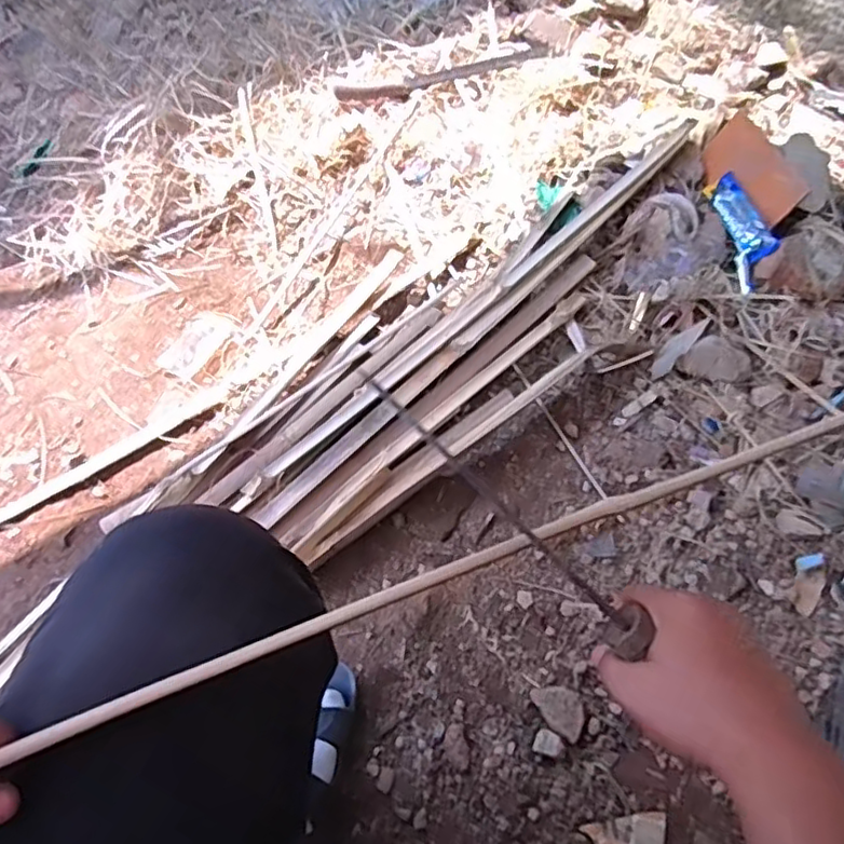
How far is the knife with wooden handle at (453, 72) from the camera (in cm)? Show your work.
Opposite edges: (334, 95), (547, 55)
Actual size ≈ 39.2 cm
Apparent size = √((547 - 334)² + (95 - 55)²) = 217 px
Focal length ≈ 670 px
Distance from the camera = focal length · actual size / apparent size = 670 · 39.2 / 217 = 121.0 cm
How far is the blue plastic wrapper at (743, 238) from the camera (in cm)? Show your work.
Opposite edges: (716, 182), (752, 291)
Actual size ≈ 16.9 cm
Apparent size = √((752 - 716)² + (291 - 182)²) = 115 px
Distance from the camera = focal length · actual size / apparent size = 670 · 16.9 / 115 = 98.5 cm
